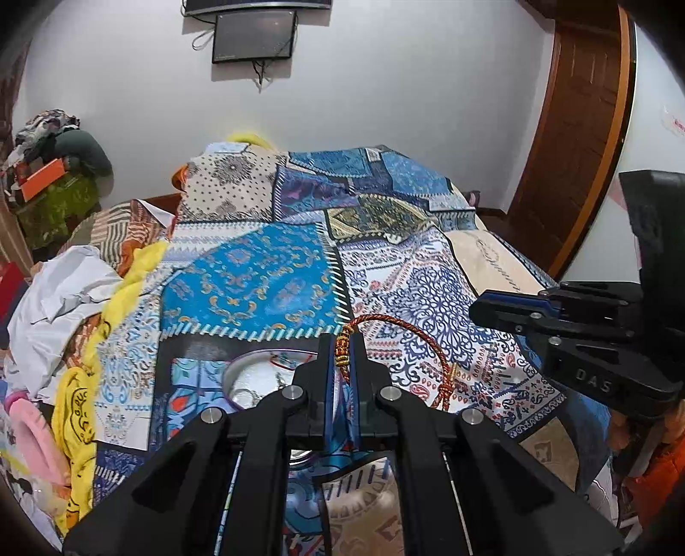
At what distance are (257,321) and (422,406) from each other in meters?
0.23

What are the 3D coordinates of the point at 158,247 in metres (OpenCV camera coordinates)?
(-0.384, -0.059, 0.448)

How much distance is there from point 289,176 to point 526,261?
22.38 inches

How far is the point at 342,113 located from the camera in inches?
49.92

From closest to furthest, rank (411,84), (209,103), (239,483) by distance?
(239,483)
(209,103)
(411,84)

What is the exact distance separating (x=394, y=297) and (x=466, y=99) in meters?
1.74

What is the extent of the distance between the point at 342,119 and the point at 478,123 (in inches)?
38.82

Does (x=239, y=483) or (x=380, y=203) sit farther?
(x=380, y=203)

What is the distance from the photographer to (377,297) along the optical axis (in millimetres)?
302

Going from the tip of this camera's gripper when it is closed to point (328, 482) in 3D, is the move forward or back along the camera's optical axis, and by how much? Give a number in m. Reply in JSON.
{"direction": "forward", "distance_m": 0.023}

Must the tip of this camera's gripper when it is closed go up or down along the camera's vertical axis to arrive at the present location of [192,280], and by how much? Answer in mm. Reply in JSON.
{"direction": "up", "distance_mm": 30}

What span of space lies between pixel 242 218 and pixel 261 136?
994 mm

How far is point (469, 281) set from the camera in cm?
31.6

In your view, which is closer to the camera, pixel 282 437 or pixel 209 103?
pixel 282 437

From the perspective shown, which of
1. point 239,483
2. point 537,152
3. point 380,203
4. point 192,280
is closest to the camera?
point 239,483

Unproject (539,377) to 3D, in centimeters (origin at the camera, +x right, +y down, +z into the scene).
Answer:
(19.1, 9.9, 19.0)

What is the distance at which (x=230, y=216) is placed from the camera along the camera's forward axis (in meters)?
0.52

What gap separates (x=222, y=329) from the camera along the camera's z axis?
24.7cm

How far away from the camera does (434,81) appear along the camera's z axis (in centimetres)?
120.9

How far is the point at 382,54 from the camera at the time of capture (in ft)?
3.46

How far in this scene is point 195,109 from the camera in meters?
1.01

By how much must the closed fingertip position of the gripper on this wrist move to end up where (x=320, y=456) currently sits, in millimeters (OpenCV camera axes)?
(-18, 108, 41)

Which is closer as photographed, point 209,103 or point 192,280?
point 192,280

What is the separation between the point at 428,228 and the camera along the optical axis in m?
0.39

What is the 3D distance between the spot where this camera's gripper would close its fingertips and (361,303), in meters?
0.18

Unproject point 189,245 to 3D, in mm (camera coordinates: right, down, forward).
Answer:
(-311, -61, 467)

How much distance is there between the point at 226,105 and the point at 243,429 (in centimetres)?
148.5
